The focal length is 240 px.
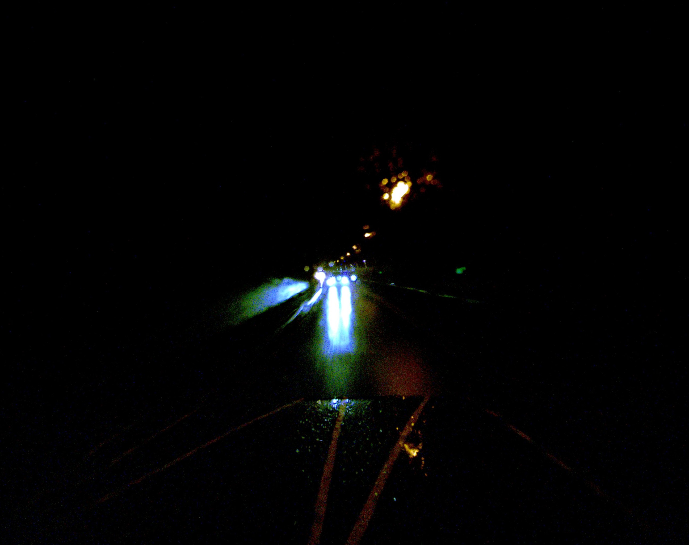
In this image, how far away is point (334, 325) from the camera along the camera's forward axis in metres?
7.80

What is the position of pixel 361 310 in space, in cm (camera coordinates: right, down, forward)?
(68, 150, 1031)

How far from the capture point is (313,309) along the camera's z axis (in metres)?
11.4

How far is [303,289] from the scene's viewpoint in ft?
63.4

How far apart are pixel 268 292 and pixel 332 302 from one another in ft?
13.8

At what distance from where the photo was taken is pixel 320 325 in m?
7.91

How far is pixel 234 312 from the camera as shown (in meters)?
6.77

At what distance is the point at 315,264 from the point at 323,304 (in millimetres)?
23364

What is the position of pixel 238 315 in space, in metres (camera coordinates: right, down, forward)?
(-3.11, 1.16, 7.01)

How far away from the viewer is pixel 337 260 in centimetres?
6997

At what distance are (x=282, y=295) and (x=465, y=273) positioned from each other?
10.6m

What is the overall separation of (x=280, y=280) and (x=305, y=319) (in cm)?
412

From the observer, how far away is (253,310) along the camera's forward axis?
8086 mm

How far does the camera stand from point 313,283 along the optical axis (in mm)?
28080

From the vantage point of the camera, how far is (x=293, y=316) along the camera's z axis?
894 centimetres

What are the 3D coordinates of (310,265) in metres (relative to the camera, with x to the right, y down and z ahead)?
(-3.99, -1.04, 27.40)

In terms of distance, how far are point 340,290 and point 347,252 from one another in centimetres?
1512
